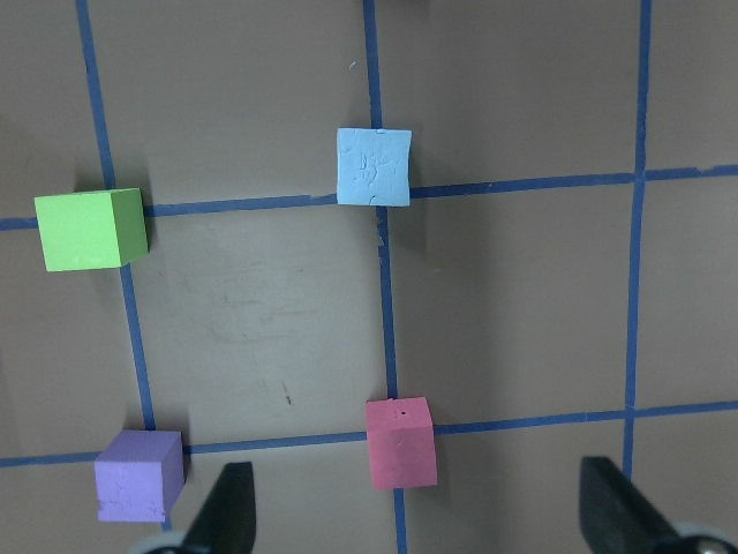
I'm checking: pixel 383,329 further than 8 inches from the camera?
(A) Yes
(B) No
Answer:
A
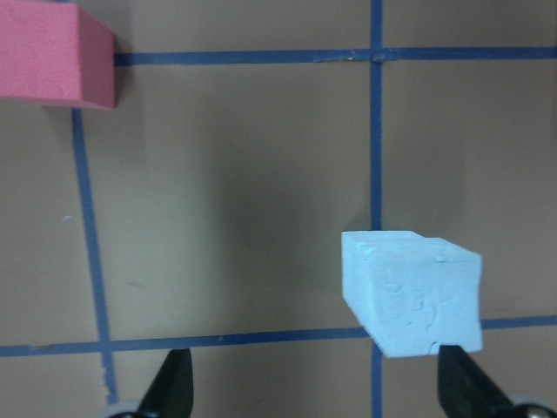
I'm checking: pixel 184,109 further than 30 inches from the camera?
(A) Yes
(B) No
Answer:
B
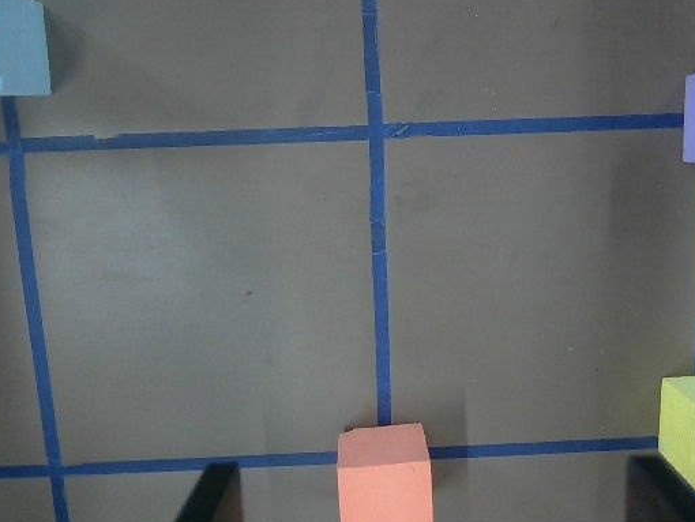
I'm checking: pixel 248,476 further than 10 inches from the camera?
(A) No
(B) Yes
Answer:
B
